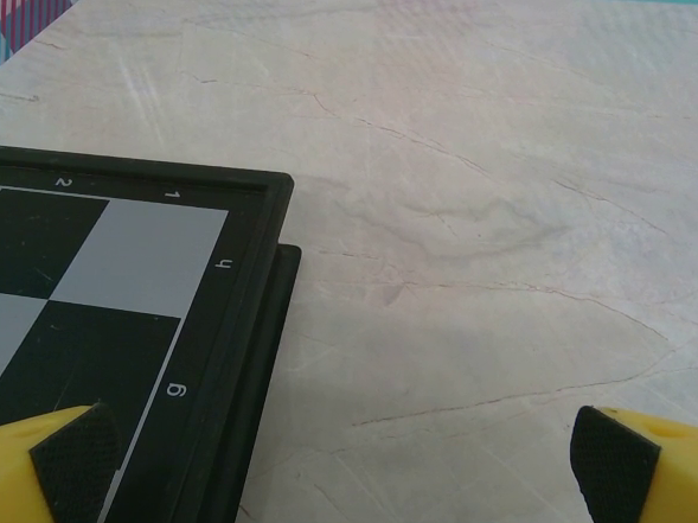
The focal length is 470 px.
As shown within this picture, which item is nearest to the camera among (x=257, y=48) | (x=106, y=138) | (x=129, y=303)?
(x=129, y=303)

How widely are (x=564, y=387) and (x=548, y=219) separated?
0.078m

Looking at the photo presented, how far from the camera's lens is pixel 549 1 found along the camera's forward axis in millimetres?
335

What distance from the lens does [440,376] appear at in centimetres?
16.1

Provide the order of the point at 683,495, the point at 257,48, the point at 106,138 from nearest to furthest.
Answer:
the point at 683,495, the point at 106,138, the point at 257,48

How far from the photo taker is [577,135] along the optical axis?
24.2cm

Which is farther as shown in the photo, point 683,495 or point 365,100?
point 365,100

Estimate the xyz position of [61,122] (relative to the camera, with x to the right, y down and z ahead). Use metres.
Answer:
(-0.156, -0.075, 0.246)

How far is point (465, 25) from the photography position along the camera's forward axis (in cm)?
31.2

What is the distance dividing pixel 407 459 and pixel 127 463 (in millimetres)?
81

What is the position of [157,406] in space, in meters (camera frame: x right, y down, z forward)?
(-0.047, 0.035, 0.112)

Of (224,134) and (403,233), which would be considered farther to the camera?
(224,134)

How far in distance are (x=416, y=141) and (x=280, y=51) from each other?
0.118 metres

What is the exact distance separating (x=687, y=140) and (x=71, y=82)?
344 mm

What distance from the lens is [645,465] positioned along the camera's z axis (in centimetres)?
7.3

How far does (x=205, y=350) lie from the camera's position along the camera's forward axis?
121mm

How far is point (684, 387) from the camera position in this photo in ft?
0.523

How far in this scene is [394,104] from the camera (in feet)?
0.842

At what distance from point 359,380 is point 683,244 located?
151mm

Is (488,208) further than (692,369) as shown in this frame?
Yes

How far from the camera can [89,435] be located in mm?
83

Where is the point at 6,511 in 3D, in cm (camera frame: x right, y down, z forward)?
(-4.7, 3.5, 6.3)

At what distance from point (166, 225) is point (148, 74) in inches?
6.89
